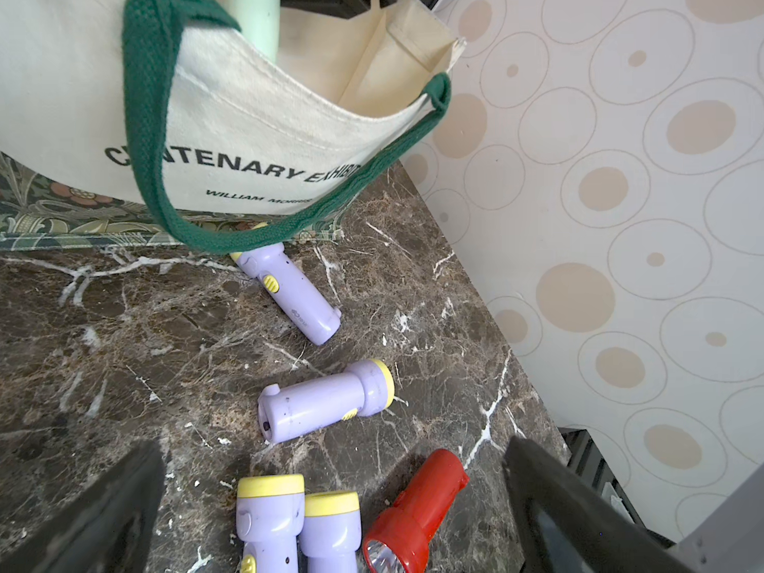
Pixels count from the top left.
### Swinging the camera left or right: which one points it more at the green handle?
Left.

### Printing this photo line by line beginning at the top, would the green handle start printing later than the lilac torch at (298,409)?
No.

### Sorting the green handle and the lilac torch by pixel x in ascending order, which comes first, the lilac torch or the green handle?
The green handle.

### Going from the top of the image toward the bottom, which do you get to later: the green handle or the lilac torch?
The lilac torch.

